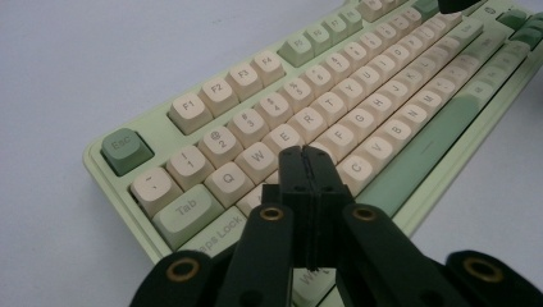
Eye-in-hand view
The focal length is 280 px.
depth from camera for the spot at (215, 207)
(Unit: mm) 126 millimetres.
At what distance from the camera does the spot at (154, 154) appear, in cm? 14.2 centimetres.
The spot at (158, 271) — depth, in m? 0.055 metres.
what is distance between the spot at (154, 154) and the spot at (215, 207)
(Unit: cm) 4.5 centimetres.
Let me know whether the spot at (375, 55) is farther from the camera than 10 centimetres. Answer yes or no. Yes.
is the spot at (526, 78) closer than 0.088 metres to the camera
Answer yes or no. No.
